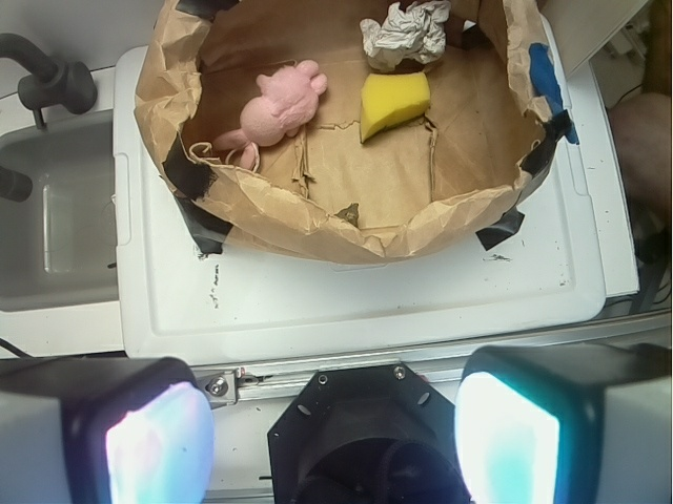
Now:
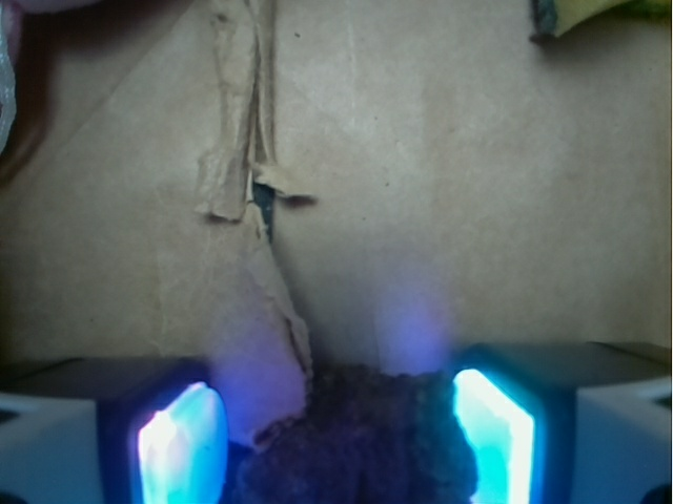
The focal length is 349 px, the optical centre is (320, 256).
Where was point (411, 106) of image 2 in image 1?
[335, 159]
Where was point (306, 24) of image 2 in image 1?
[313, 145]
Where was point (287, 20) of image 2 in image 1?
[309, 145]
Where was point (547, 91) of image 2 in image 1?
[366, 152]
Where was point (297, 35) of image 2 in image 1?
[311, 148]
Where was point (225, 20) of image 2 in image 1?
[296, 146]
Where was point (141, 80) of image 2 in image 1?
[280, 159]
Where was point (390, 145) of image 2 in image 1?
[331, 168]
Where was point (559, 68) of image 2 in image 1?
[370, 146]
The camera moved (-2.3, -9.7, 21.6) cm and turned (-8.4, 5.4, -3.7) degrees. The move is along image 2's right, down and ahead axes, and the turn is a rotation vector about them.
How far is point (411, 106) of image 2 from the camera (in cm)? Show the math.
Same point in image 1: (335, 159)
Lens distortion: small
With the camera's turn undone = (335, 159) rotated by (8.4, -5.4, 3.7) degrees = (310, 101)
Shift in x = 310 - 411 = -101 px
Pixels from centre = 310 - 320 = -10 px
Depth = (focal length * move right - pixels from centre * move ahead) / shift = (349 * (-2.3) - (-10) * 21.6) / (-101) = (-802.7 - (-216)) / (-101) = -586.7 / (-101) = 5.8 cm
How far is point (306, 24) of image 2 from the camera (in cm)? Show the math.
Same point in image 1: (313, 145)
Lens distortion: too large to triangulate
Depth ≈ 5.8 cm
